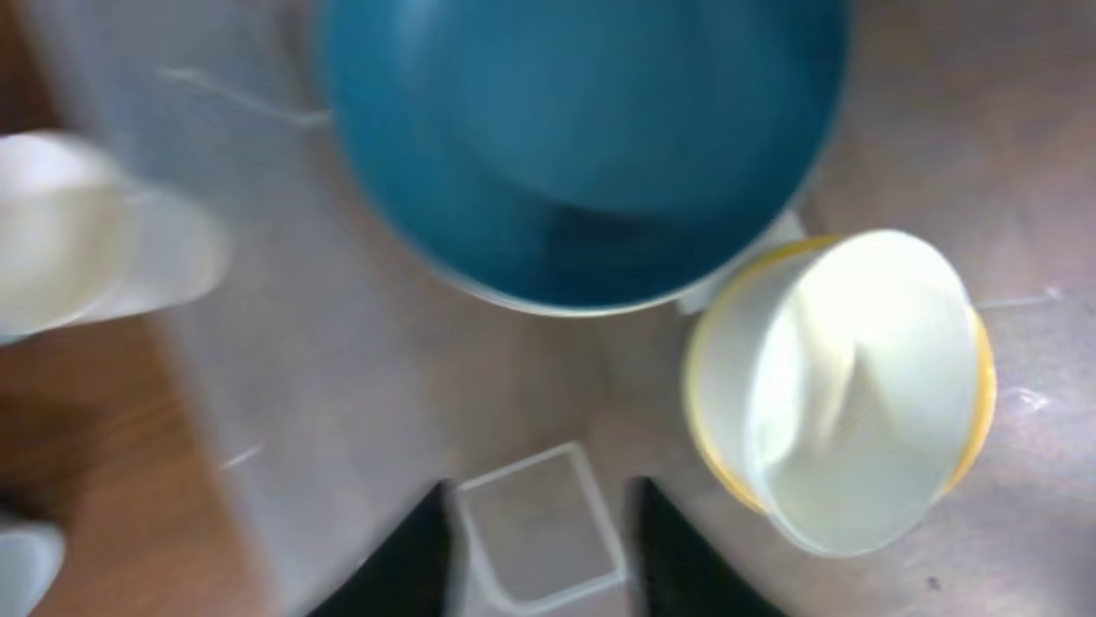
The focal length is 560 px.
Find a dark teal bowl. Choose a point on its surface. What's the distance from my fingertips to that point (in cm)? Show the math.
Where the fingertips would meet: pixel (544, 507), depth: about 9.5 cm
Dark teal bowl: pixel (584, 136), depth: about 26.2 cm
Ahead = object depth - fingertip depth = 26.2 - 9.5 = 16.7 cm
Right of the fingertips: about 1.7 cm
Down from the fingertips: about -11.5 cm
Straight-line distance = sqrt(ahead^2 + right^2 + down^2) = sqrt(16.7^2 + 1.7^2 + (-11.5)^2) = 20.3 cm
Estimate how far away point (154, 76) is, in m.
0.296
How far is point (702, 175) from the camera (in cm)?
24.8
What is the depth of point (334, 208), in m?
0.294
